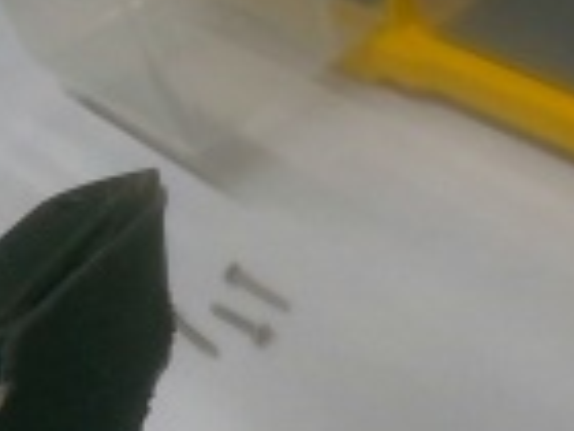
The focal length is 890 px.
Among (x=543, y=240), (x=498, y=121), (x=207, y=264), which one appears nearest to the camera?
(x=543, y=240)

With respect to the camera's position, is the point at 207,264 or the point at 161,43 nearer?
the point at 161,43

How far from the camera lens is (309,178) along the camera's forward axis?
0.321 meters

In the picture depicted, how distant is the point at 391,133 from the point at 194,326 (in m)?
0.104

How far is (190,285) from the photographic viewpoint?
295mm

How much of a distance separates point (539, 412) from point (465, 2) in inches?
5.79

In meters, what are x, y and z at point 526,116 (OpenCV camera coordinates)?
(0.082, -0.034, 0.296)

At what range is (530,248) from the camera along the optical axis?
274 millimetres

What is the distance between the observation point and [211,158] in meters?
0.341

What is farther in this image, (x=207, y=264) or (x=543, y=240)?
(x=207, y=264)

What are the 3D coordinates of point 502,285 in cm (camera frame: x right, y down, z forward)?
(6.6, 2.1, 26.6)

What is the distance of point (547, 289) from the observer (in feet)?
0.853

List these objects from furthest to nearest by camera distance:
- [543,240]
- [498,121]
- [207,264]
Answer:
[498,121] → [207,264] → [543,240]

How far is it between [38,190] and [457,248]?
161 mm

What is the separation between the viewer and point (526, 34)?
0.289 meters

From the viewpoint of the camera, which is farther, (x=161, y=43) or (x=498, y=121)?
(x=498, y=121)

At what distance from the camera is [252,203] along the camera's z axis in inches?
12.52

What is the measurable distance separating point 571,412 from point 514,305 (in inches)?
1.58

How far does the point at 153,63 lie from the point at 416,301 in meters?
0.109

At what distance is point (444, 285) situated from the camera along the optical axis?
271 millimetres

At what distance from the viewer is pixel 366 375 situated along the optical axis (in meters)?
0.253

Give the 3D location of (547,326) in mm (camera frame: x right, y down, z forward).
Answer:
(75, 32, 251)

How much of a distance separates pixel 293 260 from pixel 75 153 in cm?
11.4
